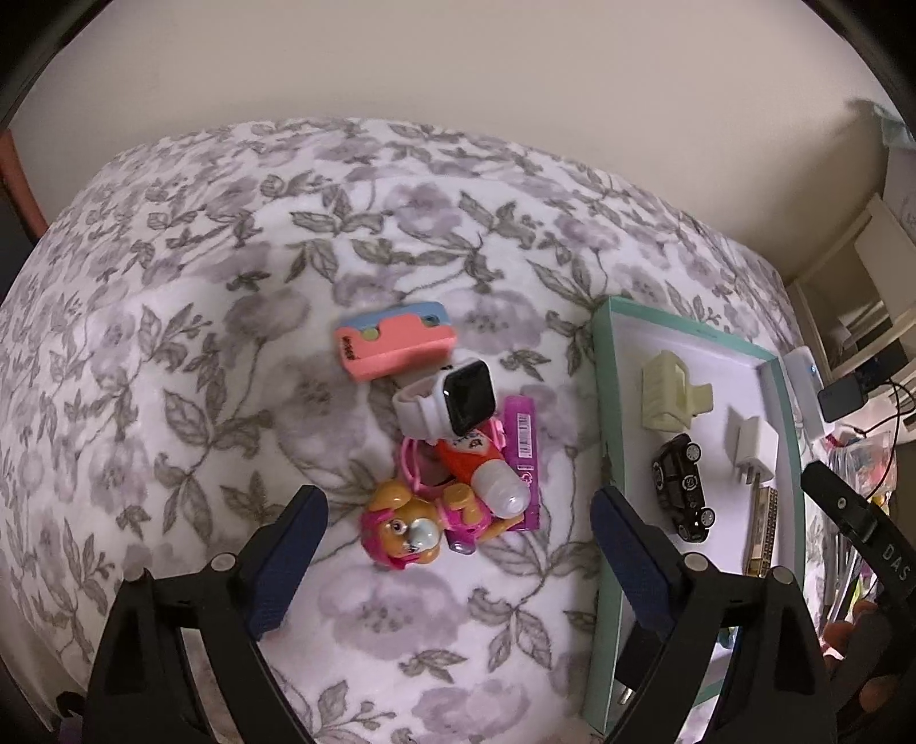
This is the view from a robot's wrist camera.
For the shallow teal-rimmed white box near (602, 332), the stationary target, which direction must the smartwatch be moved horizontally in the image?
right
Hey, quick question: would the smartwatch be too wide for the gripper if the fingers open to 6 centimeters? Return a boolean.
false
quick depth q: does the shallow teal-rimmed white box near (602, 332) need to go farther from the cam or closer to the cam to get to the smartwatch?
closer
